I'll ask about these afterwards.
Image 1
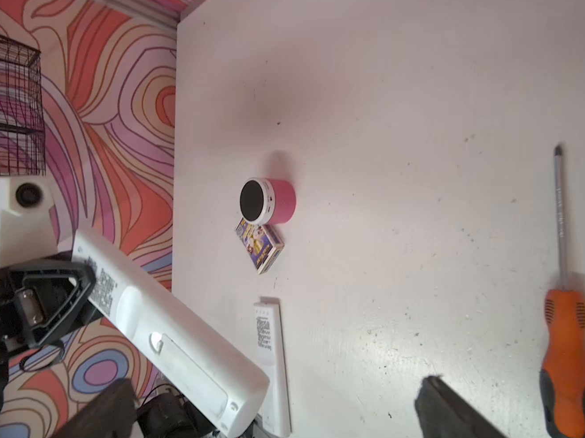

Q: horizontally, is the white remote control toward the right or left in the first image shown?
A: left
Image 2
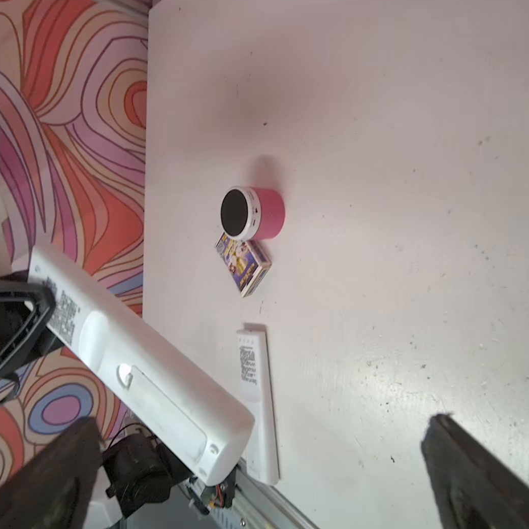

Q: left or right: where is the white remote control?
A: left
